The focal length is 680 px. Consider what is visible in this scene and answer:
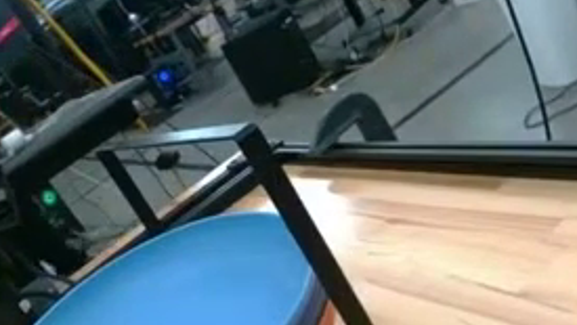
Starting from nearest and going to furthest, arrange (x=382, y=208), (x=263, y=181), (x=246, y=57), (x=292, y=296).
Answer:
1. (x=263, y=181)
2. (x=292, y=296)
3. (x=382, y=208)
4. (x=246, y=57)

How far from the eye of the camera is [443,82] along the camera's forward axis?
10.433 ft

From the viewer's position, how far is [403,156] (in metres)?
0.619

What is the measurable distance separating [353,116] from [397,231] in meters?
0.247

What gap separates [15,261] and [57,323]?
302 mm

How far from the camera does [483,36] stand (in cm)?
348.7

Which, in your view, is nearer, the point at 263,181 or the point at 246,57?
the point at 263,181

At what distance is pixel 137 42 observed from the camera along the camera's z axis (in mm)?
4517

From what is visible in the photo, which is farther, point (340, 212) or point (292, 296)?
point (340, 212)

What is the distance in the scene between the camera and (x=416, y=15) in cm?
459.1

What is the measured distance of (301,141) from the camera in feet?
2.583

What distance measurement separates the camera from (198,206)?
80.3cm

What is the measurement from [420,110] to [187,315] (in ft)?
8.982

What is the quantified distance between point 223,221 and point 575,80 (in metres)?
2.449

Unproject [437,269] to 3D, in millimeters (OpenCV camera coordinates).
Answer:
(98, 72, 457)

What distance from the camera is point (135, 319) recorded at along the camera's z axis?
0.416m

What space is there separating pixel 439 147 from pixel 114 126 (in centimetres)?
73.4

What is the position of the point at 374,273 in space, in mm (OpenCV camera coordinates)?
(61, 81, 494)

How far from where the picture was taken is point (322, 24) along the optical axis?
4.749 m

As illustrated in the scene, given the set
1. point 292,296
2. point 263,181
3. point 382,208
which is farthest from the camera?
point 382,208

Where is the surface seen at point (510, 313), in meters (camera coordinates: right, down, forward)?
(0.123, 0.084, 0.380)
